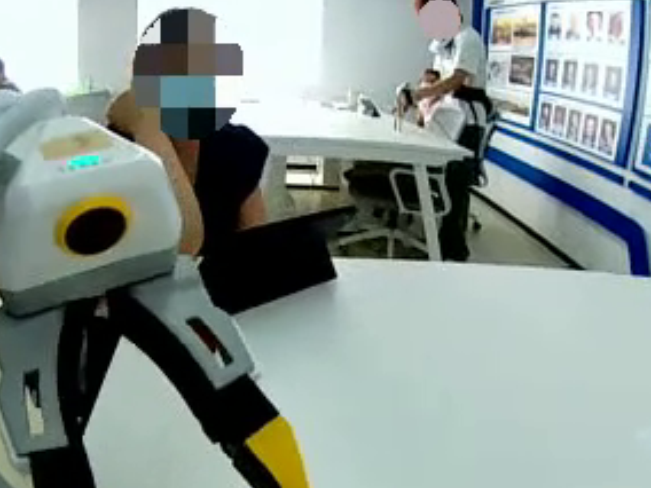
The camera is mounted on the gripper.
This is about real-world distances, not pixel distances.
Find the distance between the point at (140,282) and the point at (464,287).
0.62 meters
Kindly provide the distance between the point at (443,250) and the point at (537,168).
1.41 meters
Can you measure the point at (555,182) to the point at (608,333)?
2.97 meters
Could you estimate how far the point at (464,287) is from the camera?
0.74 meters
